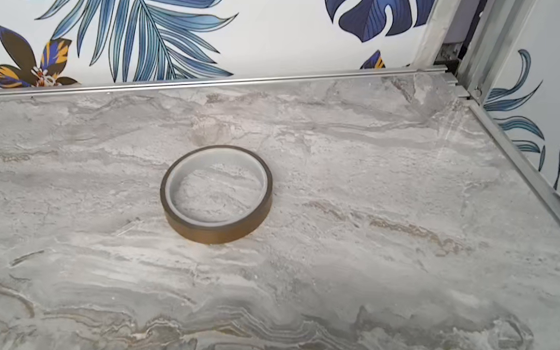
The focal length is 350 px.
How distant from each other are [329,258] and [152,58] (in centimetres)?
36.0

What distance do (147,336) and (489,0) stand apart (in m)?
0.499

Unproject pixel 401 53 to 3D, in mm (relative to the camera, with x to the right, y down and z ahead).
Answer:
(163, -153, 498)

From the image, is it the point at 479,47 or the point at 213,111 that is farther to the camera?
the point at 479,47

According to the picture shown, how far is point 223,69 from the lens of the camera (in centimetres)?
48.4

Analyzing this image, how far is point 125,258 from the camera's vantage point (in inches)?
9.92

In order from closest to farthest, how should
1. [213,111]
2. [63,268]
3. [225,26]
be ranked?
[63,268], [213,111], [225,26]

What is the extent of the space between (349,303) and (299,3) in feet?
1.140

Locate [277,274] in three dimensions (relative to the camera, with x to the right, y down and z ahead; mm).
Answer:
(-3, 67, 249)

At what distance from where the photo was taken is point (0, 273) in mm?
237

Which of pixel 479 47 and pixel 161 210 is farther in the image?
pixel 479 47

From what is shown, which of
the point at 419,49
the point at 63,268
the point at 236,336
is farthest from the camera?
the point at 419,49

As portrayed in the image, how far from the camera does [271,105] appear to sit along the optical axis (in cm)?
39.9

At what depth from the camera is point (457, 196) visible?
0.310 meters

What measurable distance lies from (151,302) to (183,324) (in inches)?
1.12

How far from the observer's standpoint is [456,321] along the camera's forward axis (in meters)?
0.231

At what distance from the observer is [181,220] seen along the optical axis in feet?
0.852

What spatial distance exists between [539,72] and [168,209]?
412mm

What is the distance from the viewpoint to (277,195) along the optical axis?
303 mm

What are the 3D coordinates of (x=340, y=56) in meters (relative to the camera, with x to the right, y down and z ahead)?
(0.079, -0.149, 0.489)

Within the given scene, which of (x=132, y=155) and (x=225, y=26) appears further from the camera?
(x=225, y=26)

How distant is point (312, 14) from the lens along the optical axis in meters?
0.453

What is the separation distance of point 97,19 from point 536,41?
20.08 inches
